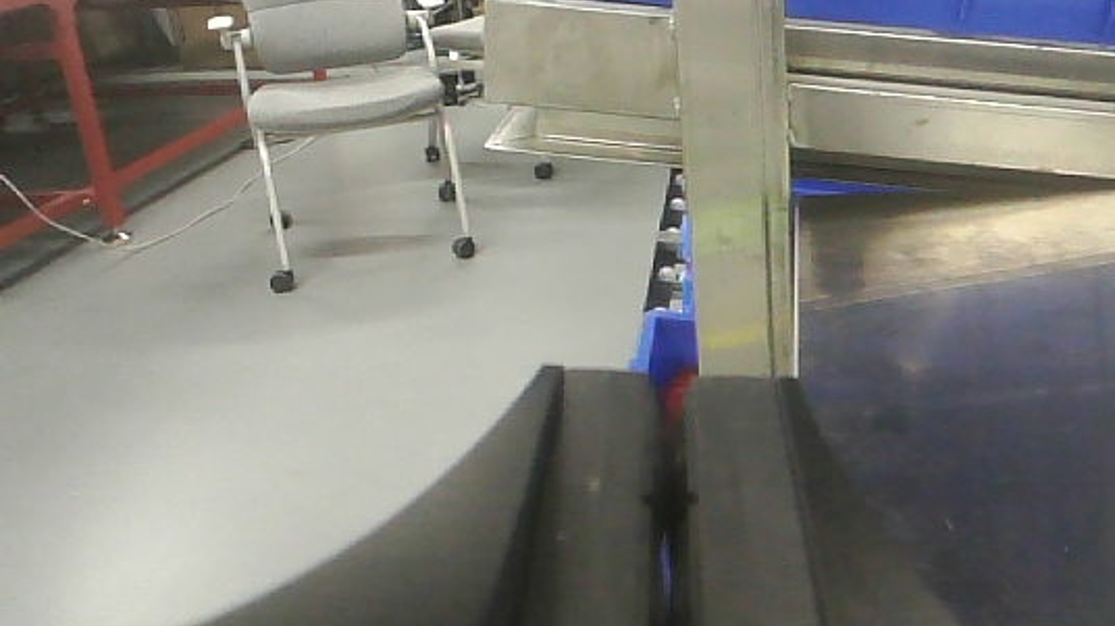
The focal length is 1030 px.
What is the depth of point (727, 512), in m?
0.09
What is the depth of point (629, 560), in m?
0.09
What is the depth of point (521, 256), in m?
2.51
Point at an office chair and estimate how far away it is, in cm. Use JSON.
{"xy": [333, 38], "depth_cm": 249.8}
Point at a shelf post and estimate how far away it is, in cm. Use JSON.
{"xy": [724, 59], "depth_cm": 59.9}
